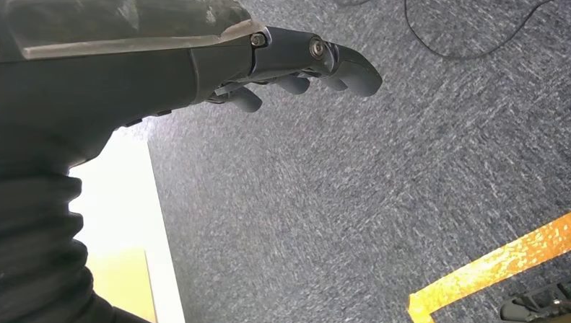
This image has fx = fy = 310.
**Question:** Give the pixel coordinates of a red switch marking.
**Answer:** No red switch marking in view.

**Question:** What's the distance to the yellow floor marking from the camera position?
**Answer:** Roughly 16.6 in.

